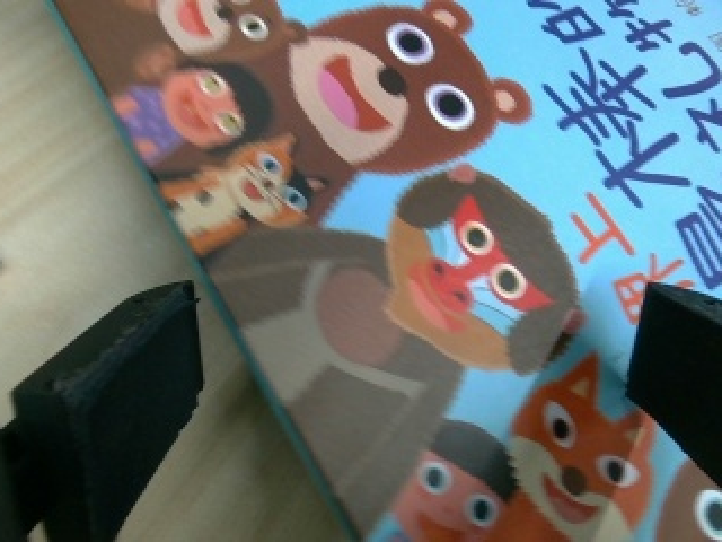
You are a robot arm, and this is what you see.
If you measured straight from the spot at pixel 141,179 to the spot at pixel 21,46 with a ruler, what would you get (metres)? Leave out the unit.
0.051
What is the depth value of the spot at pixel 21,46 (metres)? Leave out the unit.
0.133
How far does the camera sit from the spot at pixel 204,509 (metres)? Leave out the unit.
0.109
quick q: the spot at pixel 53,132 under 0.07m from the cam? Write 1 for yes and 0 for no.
0
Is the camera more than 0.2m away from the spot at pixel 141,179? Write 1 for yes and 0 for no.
0
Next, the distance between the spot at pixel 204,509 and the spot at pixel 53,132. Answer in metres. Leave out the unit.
0.101
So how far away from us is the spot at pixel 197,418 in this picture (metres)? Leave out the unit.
0.114
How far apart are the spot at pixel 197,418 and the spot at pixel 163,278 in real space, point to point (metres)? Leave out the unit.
0.035
